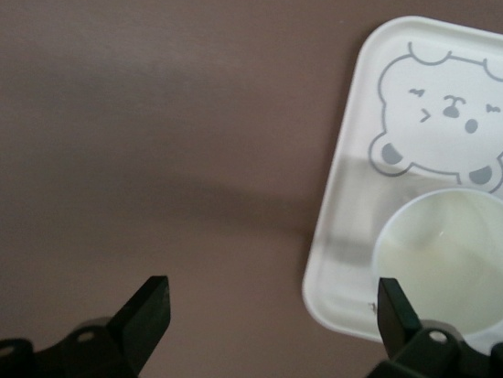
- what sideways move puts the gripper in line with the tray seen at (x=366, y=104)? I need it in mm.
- right: 58 mm
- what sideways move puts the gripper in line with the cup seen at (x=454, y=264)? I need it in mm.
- right: 115 mm
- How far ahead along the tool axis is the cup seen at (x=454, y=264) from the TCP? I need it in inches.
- 3 in
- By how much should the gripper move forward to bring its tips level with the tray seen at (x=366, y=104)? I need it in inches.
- 3 in
